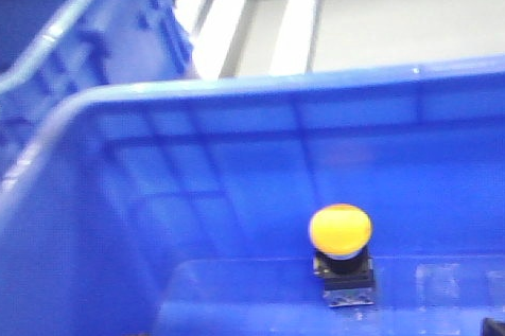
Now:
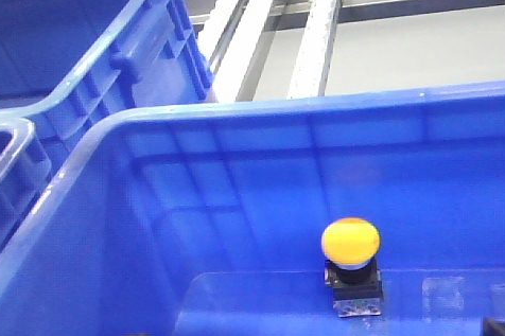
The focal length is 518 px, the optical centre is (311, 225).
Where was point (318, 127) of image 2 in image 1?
[304, 107]
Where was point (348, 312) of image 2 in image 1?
[339, 302]
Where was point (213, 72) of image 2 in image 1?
[193, 45]
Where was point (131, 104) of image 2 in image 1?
[103, 80]
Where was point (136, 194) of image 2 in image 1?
[110, 180]
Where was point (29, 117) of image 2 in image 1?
out of view
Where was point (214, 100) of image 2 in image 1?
[195, 75]
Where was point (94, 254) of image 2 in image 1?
[66, 248]
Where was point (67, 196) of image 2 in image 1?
[32, 186]
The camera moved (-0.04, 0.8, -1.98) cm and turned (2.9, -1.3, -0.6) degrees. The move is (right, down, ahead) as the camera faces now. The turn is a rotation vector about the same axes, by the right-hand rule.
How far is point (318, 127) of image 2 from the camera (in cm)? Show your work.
In image 1: (304, 107)
Lens distortion: small
Without the rotation = (304, 107) rotated by (-2.9, 1.3, 0.6) degrees = (317, 134)
Shift in y = 134 - 127 = 7 px, too small to triangulate
Depth by eye: about 30.8 cm
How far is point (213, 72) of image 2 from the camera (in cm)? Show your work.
In image 1: (193, 45)
Lens distortion: small
Without the rotation = (193, 45) rotated by (-2.9, 1.3, 0.6) degrees = (209, 74)
Shift in x = 209 - 213 = -4 px, too small to triangulate
Depth by eye: about 67.9 cm
